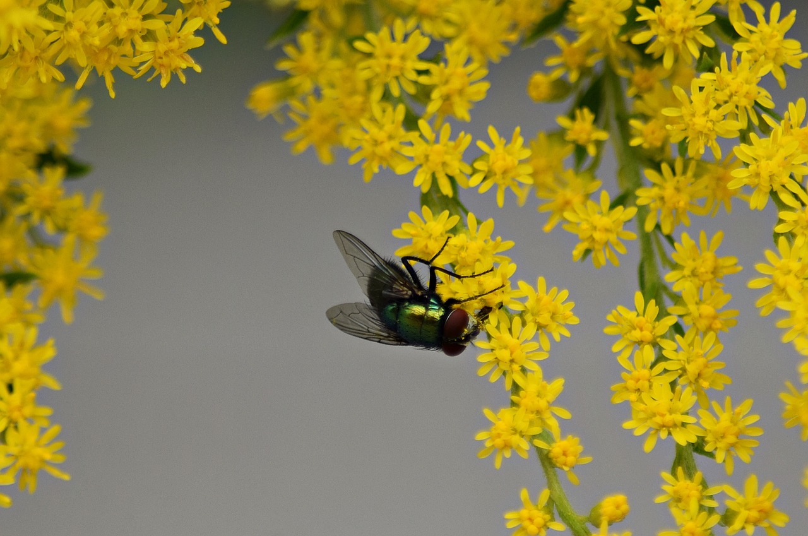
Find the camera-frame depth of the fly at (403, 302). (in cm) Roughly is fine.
8 centimeters
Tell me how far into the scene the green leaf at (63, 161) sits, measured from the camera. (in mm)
89 millimeters
